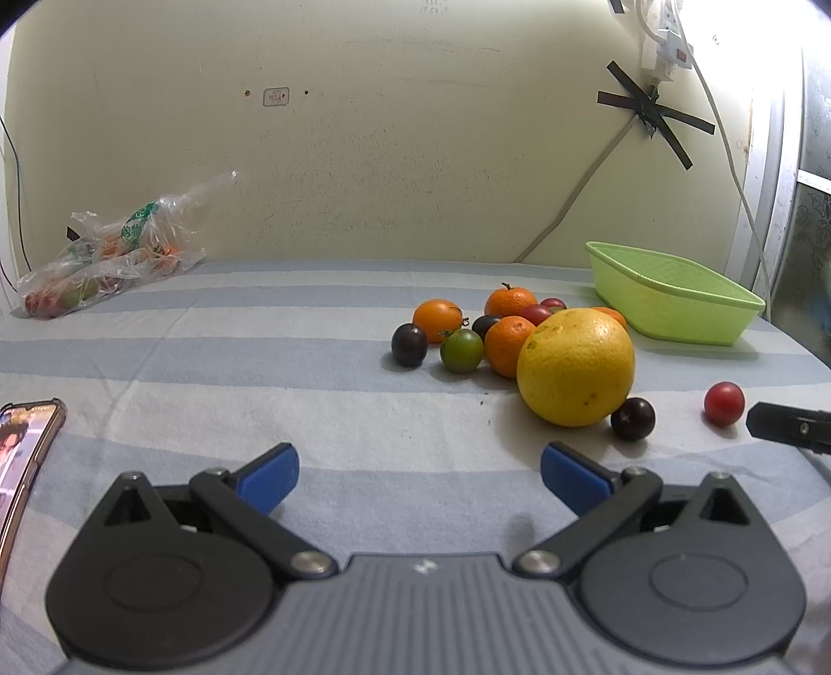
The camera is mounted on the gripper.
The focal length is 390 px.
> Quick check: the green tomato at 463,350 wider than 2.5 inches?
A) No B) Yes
A)
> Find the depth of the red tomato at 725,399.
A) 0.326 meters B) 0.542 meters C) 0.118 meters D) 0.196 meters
D)
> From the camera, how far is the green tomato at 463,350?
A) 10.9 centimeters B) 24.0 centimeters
B)
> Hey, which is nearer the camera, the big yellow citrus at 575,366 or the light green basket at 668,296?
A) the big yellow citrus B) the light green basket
A)
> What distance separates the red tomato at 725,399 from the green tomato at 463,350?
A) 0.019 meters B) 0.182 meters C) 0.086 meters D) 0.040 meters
B)
